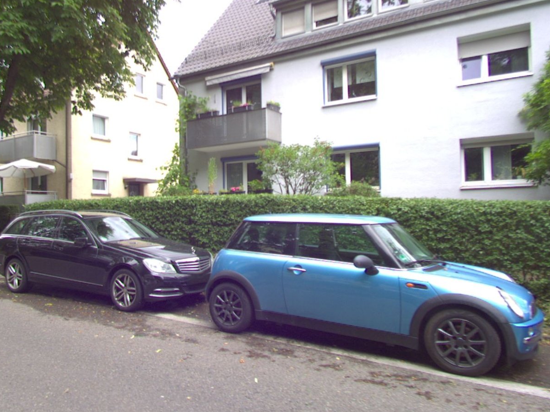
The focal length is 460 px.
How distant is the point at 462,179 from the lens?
13849mm

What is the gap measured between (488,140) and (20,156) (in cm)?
2026

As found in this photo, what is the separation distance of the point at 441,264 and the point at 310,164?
826 cm

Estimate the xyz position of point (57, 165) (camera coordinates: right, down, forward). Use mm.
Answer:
(-11213, -2006, 22290)

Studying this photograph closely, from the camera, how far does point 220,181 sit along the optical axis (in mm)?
17532

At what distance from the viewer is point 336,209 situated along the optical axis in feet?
25.4

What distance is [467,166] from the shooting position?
46.3ft

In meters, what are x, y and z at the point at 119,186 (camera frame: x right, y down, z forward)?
(-8.64, -1.05, 24.51)

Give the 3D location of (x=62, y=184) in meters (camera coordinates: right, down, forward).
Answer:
(-10.74, -1.04, 21.99)

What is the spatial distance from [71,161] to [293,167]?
13.8 m

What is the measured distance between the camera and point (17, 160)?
71.6ft

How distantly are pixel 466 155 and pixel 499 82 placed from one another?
208cm

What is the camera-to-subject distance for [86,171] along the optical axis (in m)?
22.5

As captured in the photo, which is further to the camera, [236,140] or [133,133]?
[133,133]

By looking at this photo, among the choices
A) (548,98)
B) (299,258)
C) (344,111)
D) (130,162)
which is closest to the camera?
(299,258)

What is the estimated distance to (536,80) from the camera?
42.9 feet

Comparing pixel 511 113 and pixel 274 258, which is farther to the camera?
pixel 511 113

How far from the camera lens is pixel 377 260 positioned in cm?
469

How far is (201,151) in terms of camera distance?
1702 centimetres

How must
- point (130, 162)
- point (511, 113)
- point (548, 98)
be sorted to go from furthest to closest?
point (130, 162), point (511, 113), point (548, 98)

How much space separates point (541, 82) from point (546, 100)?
48cm

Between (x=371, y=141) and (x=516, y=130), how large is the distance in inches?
150

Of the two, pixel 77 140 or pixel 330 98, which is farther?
pixel 77 140
